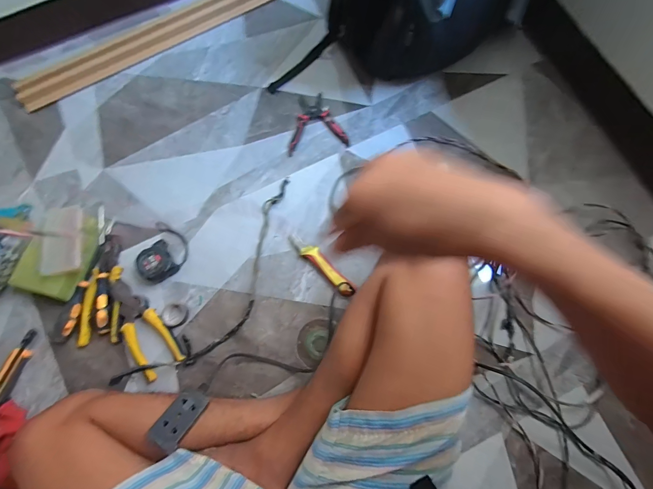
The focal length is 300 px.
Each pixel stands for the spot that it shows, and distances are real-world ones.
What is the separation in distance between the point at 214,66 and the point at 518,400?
0.970 metres

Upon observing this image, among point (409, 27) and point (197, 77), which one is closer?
point (409, 27)

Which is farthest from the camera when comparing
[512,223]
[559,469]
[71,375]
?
[71,375]

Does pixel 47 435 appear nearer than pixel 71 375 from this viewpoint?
Yes

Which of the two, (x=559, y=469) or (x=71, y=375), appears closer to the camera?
(x=559, y=469)

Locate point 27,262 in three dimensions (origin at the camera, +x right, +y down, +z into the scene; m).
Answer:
(-0.567, 0.035, 0.578)

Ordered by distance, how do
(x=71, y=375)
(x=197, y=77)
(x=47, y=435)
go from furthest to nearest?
(x=197, y=77)
(x=71, y=375)
(x=47, y=435)

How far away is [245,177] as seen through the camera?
67.0 centimetres

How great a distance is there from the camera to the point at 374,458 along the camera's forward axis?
0.367m

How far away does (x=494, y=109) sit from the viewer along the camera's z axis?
73.3cm

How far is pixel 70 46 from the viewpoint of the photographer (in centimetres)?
83.7

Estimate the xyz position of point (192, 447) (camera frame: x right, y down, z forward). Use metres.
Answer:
(-0.196, 0.297, 0.445)

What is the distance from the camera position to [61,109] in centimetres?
76.1

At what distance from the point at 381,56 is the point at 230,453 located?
0.808 m

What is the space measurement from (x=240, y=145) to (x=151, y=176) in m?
0.211

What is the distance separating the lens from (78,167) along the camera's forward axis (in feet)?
2.279

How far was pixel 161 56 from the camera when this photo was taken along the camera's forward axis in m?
0.788

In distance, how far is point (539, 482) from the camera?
48.0 cm

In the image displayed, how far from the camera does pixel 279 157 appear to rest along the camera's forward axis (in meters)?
0.677

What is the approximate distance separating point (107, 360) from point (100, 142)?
49.5 cm

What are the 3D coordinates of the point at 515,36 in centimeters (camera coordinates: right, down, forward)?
(46.8, -51.4, 75.3)

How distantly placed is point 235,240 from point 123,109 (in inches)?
18.40

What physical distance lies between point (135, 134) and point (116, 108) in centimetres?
9.9
